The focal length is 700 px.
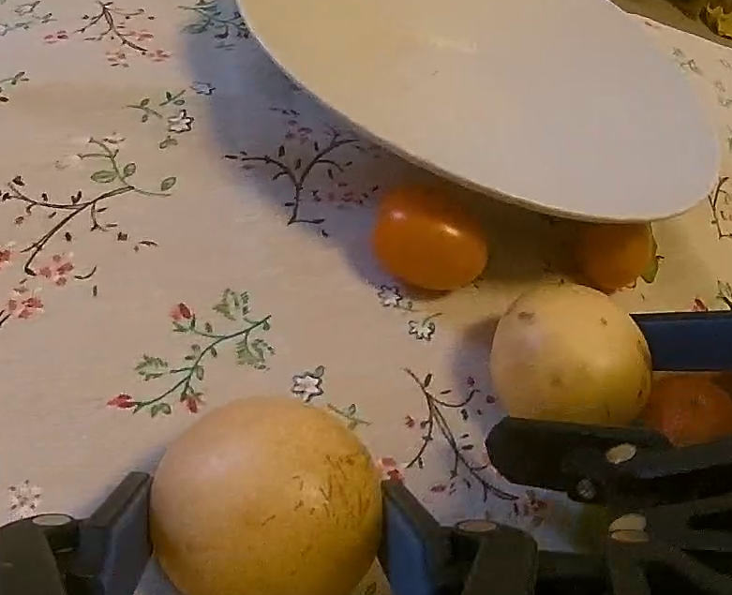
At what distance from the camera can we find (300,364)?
7.77 inches

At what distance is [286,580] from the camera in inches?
4.76

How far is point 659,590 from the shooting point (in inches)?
3.35

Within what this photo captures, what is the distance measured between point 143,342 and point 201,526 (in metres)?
0.077

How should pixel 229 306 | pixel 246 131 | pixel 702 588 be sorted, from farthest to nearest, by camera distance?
pixel 246 131, pixel 229 306, pixel 702 588

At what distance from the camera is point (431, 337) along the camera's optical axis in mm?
216

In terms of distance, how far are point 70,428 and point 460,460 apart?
107 mm

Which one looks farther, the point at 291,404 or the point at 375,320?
the point at 375,320

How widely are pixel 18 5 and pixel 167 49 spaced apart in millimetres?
78

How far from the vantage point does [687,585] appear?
0.266 ft

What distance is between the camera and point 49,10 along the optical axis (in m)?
0.263

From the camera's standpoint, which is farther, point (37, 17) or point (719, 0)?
point (719, 0)

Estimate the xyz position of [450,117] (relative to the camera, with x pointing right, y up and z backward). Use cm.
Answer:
(3.6, 7.3, -27.9)

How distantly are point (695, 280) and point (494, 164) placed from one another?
3.86 inches

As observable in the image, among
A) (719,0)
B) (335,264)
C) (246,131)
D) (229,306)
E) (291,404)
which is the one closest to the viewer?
(291,404)

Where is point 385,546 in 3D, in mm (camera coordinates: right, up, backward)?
(5, -48, -131)

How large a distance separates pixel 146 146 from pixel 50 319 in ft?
0.253

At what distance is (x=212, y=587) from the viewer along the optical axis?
12.2cm

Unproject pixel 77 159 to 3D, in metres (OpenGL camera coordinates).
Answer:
(-0.096, 0.047, -0.217)

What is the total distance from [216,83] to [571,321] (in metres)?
0.158

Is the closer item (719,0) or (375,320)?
(375,320)

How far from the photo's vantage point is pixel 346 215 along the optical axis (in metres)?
0.237

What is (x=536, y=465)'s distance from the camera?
0.554 ft
